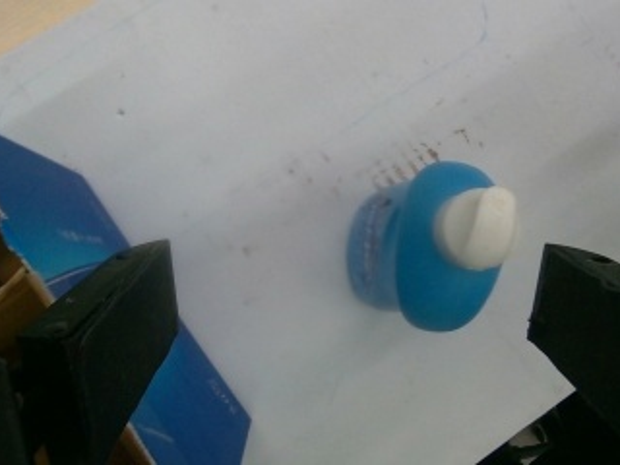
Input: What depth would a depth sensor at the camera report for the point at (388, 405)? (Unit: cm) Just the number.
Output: 34.8
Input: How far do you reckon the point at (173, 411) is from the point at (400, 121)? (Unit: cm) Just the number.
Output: 28.0
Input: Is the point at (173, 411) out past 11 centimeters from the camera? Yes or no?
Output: Yes.
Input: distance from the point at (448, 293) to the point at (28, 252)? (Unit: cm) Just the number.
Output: 18.8
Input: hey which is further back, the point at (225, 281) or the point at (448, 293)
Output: point at (225, 281)
